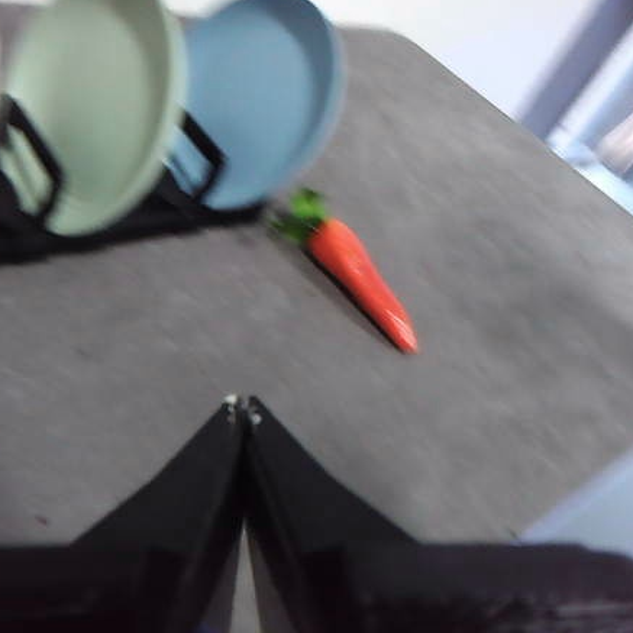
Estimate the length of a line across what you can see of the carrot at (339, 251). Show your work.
Real size ≈ 15.5 cm
Opposite edges: (291, 204), (410, 322)
Apparent size = √((410 - 291)² + (322 - 204)²) = 168 px
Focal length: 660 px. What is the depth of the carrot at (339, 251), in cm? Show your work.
Distance = focal length × real size / apparent size = 660 × 15.5 / 168 = 60.9 cm
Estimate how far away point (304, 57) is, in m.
0.56
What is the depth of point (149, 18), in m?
0.47
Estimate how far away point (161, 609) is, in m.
0.06
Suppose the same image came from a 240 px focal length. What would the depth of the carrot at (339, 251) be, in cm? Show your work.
Distance = focal length × real size / apparent size = 240 × 15.5 / 168 = 22.1 cm
